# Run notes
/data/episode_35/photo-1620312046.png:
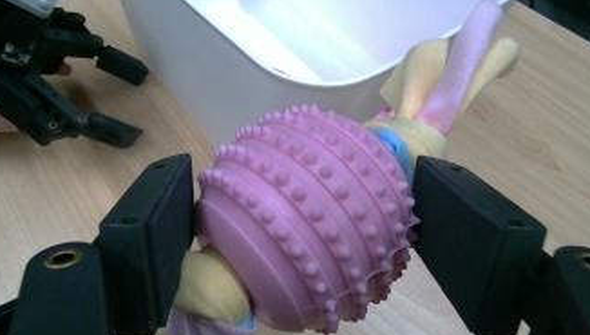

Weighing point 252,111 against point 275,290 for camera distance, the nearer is point 275,290.
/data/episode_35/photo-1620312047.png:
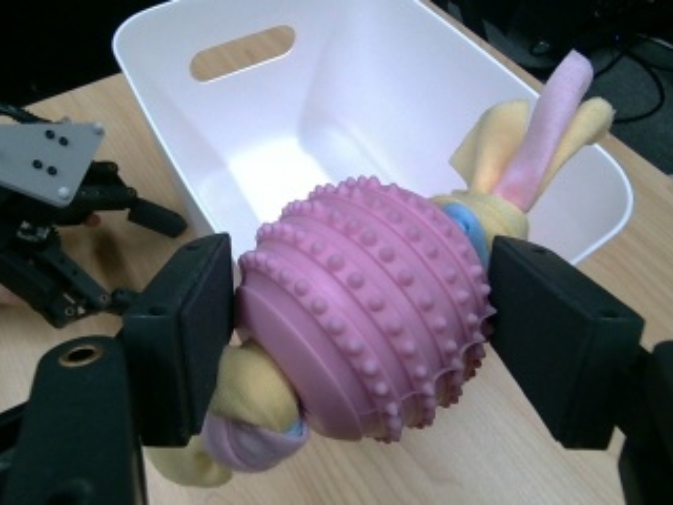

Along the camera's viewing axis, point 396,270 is 84 mm out.
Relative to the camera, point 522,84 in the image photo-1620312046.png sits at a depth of 383 mm.
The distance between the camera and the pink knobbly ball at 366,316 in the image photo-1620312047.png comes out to 81 mm.
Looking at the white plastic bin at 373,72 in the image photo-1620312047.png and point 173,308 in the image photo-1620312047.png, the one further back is the white plastic bin at 373,72 in the image photo-1620312047.png.
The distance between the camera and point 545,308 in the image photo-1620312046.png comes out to 69 mm.
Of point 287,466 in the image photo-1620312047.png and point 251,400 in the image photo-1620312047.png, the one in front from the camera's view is point 251,400 in the image photo-1620312047.png.
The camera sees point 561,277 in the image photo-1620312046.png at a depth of 64 mm.
